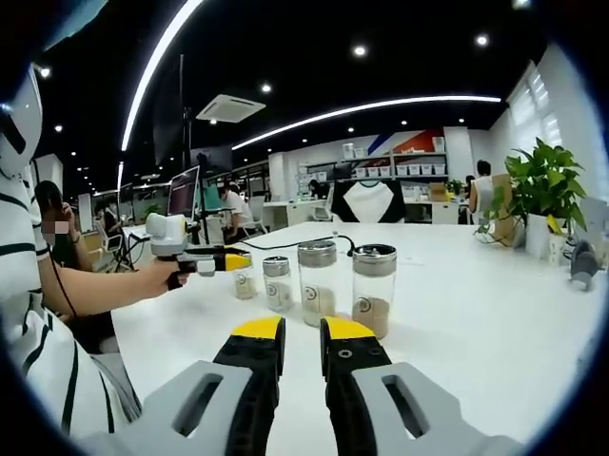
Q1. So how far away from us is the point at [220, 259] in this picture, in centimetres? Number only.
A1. 32

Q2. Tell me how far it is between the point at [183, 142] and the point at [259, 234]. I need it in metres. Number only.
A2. 1.98

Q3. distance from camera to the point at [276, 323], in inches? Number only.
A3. 4

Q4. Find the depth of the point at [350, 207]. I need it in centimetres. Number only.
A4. 124

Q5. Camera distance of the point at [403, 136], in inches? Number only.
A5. 172

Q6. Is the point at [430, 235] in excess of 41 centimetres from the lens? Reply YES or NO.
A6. YES

